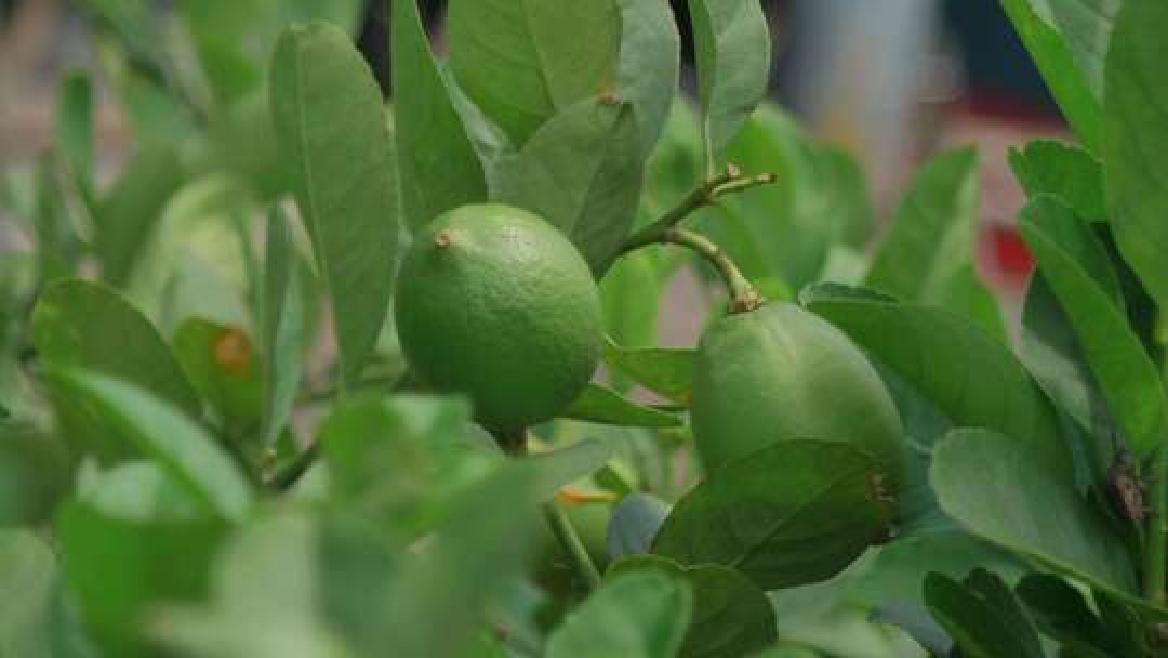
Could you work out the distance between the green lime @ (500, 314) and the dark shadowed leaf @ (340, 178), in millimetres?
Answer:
About 55 millimetres
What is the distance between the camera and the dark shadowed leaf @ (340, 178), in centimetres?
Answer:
About 68.0 centimetres
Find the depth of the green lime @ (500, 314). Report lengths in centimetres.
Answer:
About 65.2 centimetres
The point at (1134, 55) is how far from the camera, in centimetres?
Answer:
About 62.7 centimetres
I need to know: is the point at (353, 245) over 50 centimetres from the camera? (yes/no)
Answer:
Yes
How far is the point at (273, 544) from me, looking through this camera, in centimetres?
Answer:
About 46.8 centimetres
